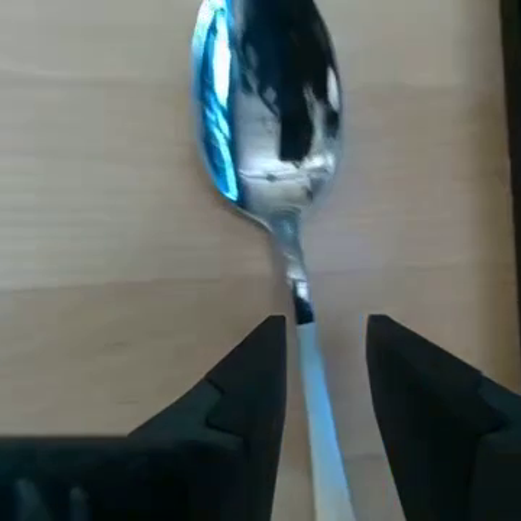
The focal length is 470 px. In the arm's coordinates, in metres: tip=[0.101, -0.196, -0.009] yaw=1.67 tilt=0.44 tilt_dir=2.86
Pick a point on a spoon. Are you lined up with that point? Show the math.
Spoon: pixel (267, 107)
Going straight down, the gripper lands at: (323, 332)
Gap right in the image ≈ -0.017 m
Gap up in the image ≈ 0.056 m
Image right, in the arm's axes = (cos(yaw), sin(yaw)) = (cos(1.67), sin(1.67)) = (-0.099, 0.995)
Image up, in the arm's axes = (-sin(yaw), cos(yaw)) = (-0.995, -0.099)
Move = gap right × image right + gap up × image up = -0.017 × (-0.099, 0.995) + 0.056 × (-0.995, -0.099) = (-0.054, -0.022) m
Goal = tip + move = (0.101, -0.196) + (-0.054, -0.022) = (0.047, -0.218) m
Distance to move = √((-0.054)² + (-0.022)²) = 0.058 m
Lined up (within 0.02 m)? 0.058 ≥ 0.02, so no
